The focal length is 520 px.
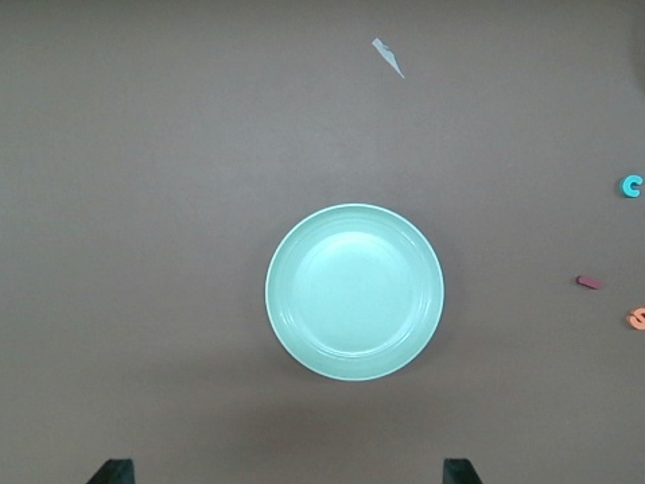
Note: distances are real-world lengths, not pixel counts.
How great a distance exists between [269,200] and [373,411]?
274 mm

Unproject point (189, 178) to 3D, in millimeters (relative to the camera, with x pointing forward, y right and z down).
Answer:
(599, -152, -71)

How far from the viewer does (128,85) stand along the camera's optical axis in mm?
597

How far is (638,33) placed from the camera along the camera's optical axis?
1.971 feet

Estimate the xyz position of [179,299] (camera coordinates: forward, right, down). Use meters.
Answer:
(0.600, -0.165, 0.067)

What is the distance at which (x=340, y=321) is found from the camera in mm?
595

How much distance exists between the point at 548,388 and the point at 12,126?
0.69 metres

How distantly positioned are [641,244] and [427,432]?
1.090 ft

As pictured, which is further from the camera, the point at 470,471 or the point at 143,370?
the point at 143,370

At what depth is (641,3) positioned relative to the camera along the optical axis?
600 mm

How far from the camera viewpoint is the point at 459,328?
0.60 meters

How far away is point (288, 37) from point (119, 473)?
0.55 metres

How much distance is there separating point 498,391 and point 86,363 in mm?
485

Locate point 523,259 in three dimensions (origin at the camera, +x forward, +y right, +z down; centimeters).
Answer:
(60.3, 23.3, 2.1)

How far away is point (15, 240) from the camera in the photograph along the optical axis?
59.8 cm

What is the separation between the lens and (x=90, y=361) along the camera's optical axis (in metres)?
0.60

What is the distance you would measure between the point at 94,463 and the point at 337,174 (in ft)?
1.46

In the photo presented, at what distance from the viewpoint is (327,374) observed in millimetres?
579

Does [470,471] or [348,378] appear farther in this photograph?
[348,378]

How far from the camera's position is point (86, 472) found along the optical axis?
60.1 centimetres
